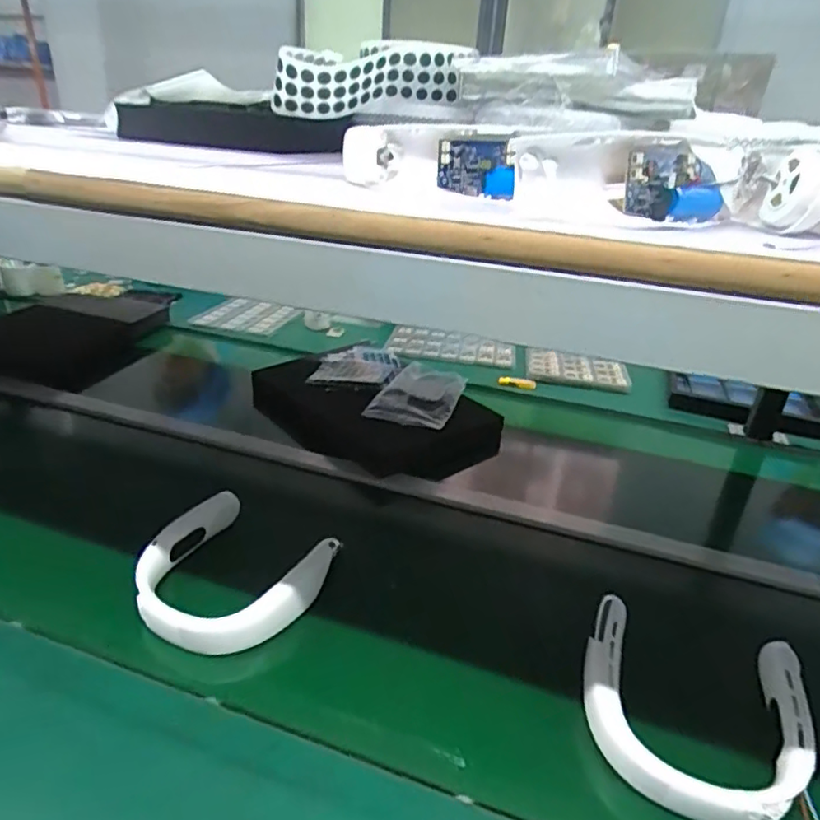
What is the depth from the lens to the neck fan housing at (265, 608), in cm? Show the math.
Edge pixels: (148, 543), (304, 613)
Real span parallel to the image plane: about 19.4 cm
Span in pixels = sqrt((304 - 148)^2 + (613 - 543)^2) = 171 px
Focal length: about 580 px
Depth = focal length * real span / span in pixels = 580 * 19.4 / 171 = 65.8 cm
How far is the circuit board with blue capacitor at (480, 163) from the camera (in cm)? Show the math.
Edge pixels: (437, 167), (514, 167)
Real span parallel to the image plane: about 5.5 cm
Span in pixels = 514 - 437 = 77 px
Depth = focal length * real span / span in pixels = 580 * 5.5 / 77 = 41.4 cm
